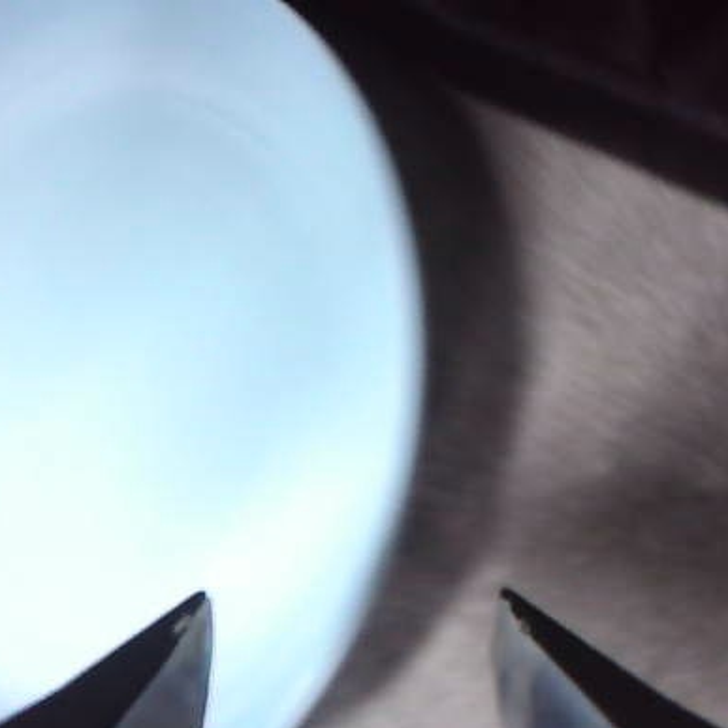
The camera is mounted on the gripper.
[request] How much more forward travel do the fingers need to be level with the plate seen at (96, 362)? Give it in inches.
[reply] 3.6 in
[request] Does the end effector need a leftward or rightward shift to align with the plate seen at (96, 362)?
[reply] left
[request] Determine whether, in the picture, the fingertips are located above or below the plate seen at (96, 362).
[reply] below
